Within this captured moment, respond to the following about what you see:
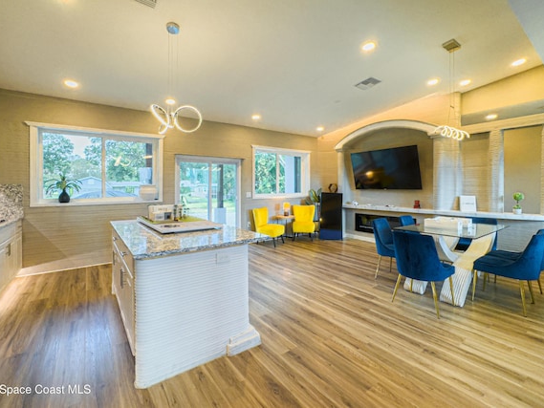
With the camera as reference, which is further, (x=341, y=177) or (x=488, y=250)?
(x=341, y=177)

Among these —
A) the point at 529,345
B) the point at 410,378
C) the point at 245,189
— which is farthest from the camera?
the point at 245,189

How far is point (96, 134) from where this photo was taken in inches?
175

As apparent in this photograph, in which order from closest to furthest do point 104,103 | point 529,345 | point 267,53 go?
1. point 529,345
2. point 267,53
3. point 104,103

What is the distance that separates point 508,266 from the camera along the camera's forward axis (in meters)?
2.89

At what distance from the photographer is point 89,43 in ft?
9.32

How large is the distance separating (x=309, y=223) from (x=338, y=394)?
497 cm

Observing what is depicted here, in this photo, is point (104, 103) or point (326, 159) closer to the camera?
point (104, 103)

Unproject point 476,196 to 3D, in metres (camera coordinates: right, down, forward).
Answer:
(4.09, -0.15, 5.26)

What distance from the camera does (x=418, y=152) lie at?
5823mm

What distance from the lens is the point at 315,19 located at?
9.19 feet

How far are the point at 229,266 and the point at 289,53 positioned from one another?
285cm

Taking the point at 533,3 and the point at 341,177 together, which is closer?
the point at 533,3

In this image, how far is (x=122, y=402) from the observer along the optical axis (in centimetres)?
161

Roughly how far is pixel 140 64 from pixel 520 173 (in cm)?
748

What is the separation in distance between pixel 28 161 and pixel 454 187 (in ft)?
25.0

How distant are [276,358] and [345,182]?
5646 millimetres

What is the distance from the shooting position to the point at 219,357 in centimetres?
207

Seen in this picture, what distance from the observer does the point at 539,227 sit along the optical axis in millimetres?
4391

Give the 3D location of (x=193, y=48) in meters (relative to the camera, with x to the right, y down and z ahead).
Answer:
(-0.94, -1.87, 3.09)

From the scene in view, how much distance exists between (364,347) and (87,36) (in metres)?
4.12

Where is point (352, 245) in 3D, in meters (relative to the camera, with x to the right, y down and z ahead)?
(1.90, 0.97, 6.18)

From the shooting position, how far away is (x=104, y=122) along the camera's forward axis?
444 cm
